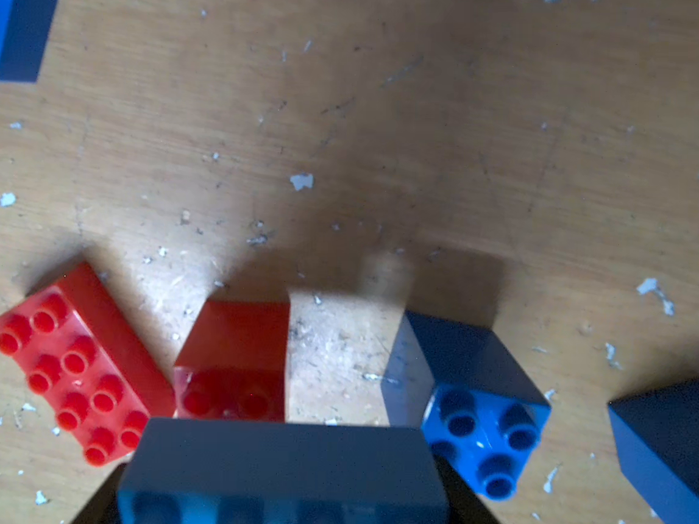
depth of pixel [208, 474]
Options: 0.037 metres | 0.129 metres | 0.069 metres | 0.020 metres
0.069 metres
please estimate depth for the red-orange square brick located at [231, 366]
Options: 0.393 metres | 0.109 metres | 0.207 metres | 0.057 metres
0.109 metres
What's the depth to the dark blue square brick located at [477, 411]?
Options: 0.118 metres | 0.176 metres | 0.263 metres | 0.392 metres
0.118 metres
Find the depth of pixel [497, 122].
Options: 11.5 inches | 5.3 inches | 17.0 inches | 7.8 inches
5.3 inches
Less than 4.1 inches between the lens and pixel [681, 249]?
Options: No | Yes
No
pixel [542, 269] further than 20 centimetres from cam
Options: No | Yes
No
